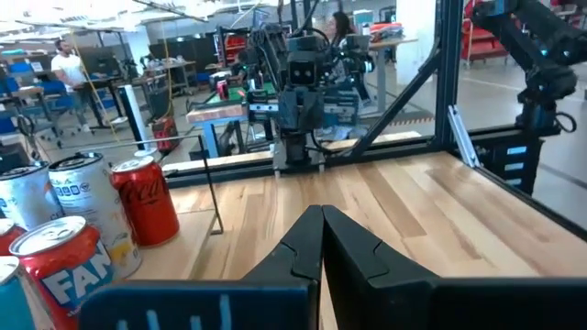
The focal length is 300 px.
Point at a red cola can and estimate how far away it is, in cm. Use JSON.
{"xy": [139, 182], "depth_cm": 39.6}
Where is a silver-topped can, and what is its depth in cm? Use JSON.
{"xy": [86, 192], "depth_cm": 33.0}
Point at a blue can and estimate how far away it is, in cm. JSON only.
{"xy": [25, 314], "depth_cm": 19.4}
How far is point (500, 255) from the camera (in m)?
0.39
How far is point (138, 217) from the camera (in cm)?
40.7
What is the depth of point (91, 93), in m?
4.39
